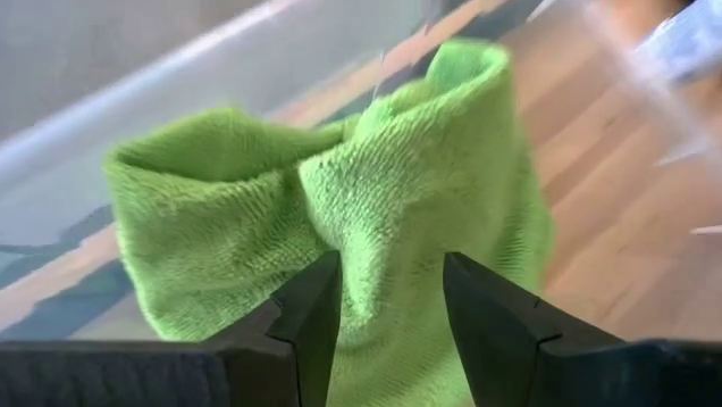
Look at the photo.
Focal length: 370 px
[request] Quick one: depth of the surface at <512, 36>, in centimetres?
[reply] 32 cm
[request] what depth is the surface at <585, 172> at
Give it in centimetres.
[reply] 30 cm
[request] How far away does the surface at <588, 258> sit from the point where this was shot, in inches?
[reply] 11 in
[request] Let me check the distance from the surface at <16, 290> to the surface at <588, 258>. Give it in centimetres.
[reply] 39 cm
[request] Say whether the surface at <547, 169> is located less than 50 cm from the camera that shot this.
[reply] Yes
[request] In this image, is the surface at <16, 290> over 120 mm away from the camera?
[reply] Yes
